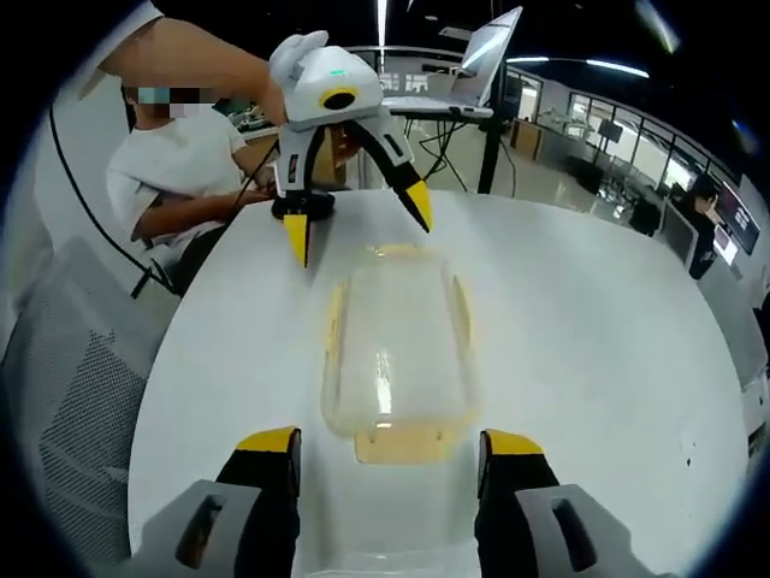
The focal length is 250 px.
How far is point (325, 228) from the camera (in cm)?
31.0
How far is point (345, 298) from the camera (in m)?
0.231
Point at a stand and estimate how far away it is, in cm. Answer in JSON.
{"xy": [490, 154], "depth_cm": 49.2}
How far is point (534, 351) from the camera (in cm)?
19.4
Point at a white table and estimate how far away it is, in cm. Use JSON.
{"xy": [602, 349], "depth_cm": 19.0}
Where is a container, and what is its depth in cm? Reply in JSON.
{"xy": [394, 341], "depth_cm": 20.1}
